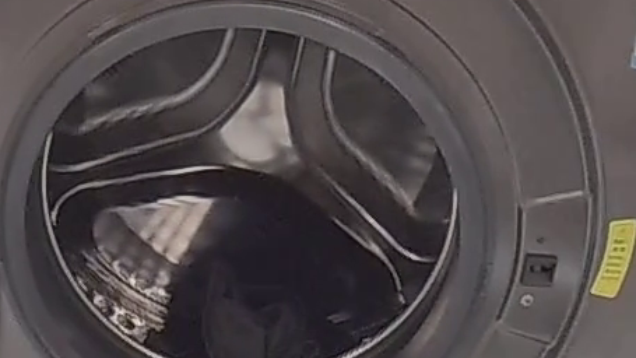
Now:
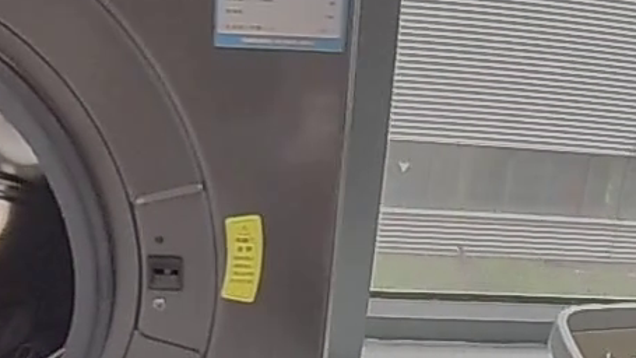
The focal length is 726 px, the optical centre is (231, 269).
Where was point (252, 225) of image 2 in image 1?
[629, 229]
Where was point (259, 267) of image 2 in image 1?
[626, 267]
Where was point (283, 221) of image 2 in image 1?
out of view
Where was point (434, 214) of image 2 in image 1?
hidden
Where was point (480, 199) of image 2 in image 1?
hidden
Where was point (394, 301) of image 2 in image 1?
hidden
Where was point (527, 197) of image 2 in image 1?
out of view
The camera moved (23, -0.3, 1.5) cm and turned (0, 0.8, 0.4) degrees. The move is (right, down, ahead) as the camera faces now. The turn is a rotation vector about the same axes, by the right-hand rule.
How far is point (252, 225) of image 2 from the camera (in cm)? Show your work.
In image 1: (629, 229)
Lens distortion: too large to triangulate
Estimated depth ≈ 40.8 cm
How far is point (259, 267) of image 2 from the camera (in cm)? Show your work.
In image 1: (626, 267)
Lens distortion: too large to triangulate
Estimated depth ≈ 42.0 cm
